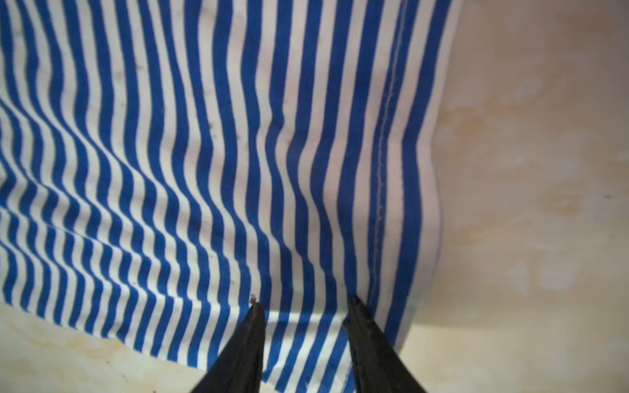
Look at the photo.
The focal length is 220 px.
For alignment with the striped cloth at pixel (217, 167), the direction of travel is left.
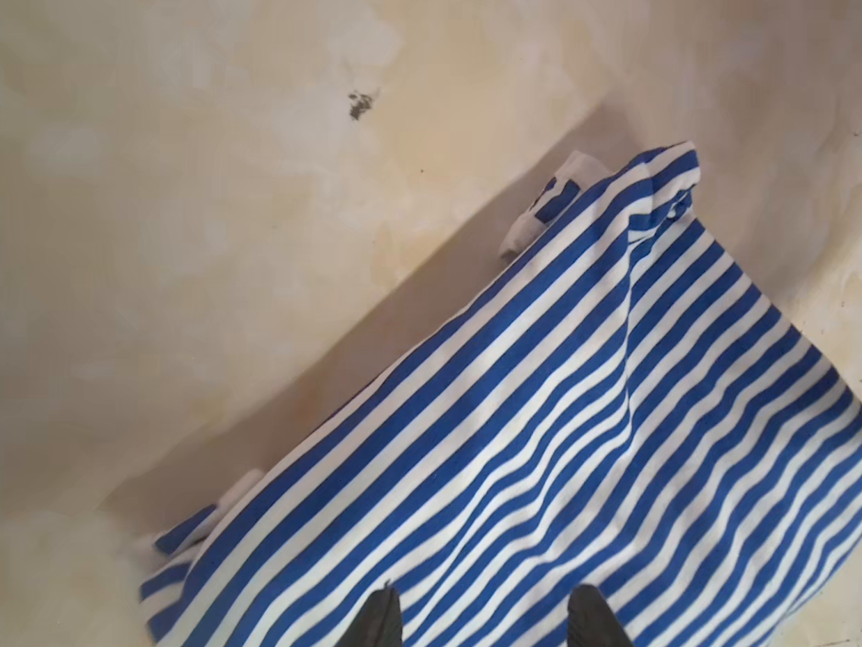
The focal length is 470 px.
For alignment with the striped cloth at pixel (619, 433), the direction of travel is right.
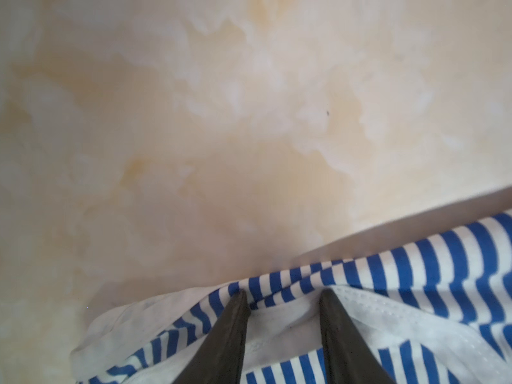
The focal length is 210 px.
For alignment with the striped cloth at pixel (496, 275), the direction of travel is right.
